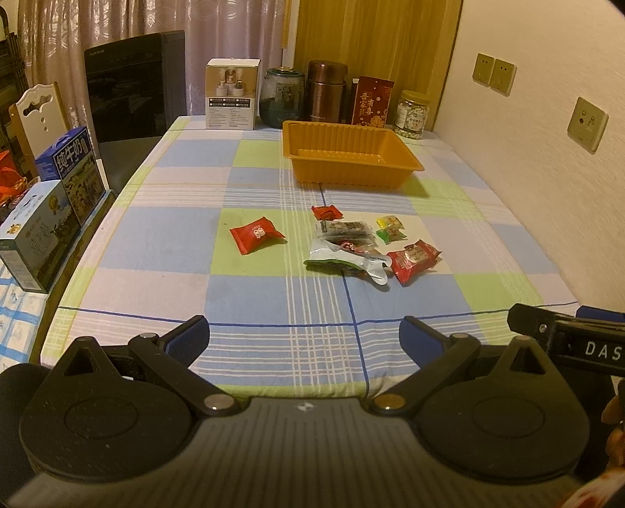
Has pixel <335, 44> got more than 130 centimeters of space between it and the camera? no
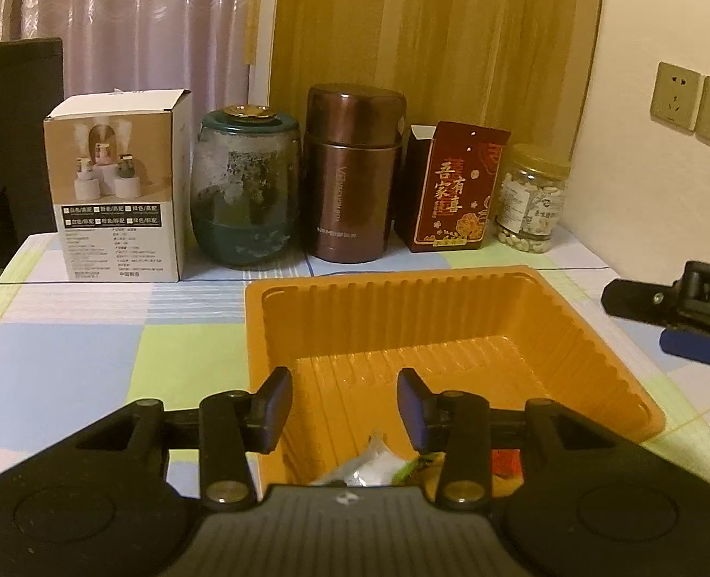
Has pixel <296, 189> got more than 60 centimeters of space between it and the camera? no
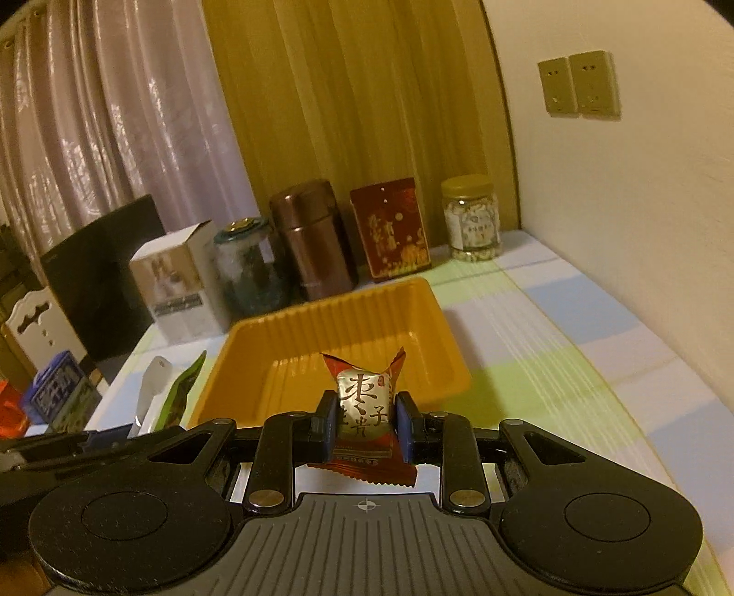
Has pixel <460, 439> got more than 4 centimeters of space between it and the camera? yes
